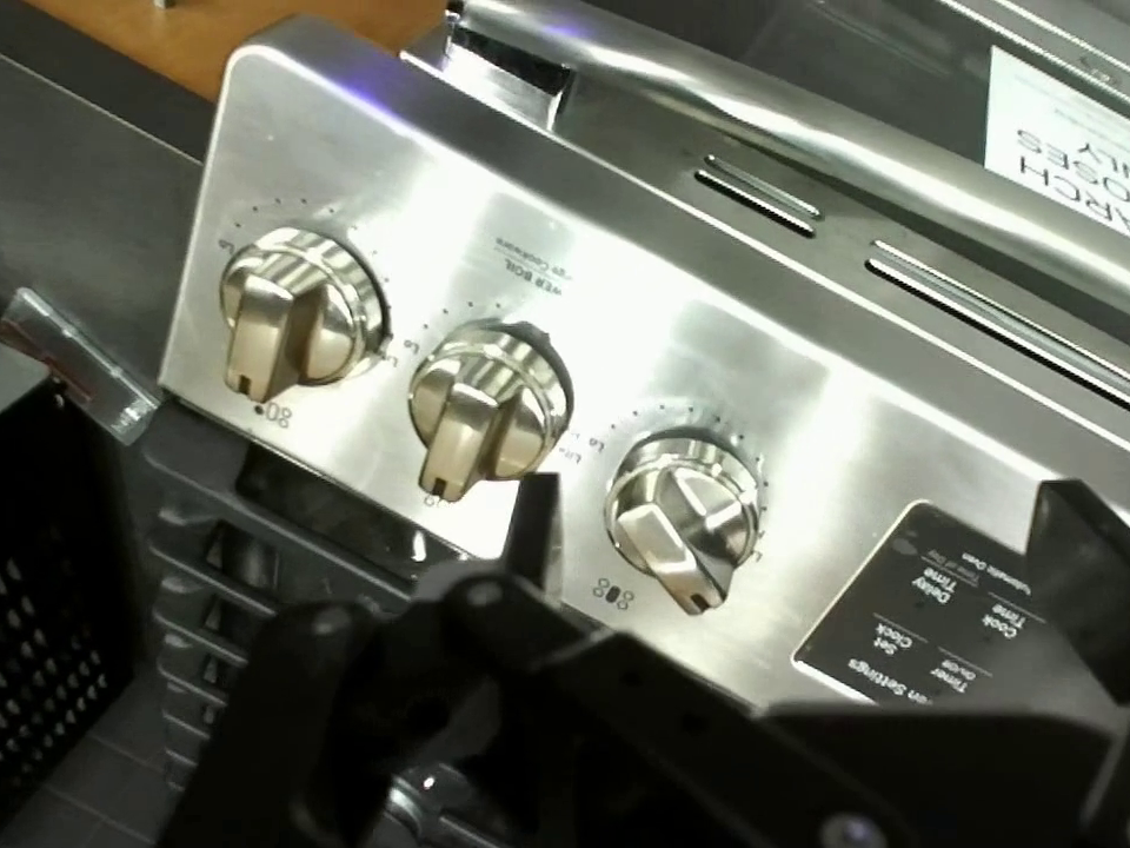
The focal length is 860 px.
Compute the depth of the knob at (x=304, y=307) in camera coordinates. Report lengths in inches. 10.4 inches
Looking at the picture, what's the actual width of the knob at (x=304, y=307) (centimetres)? 4.4 centimetres
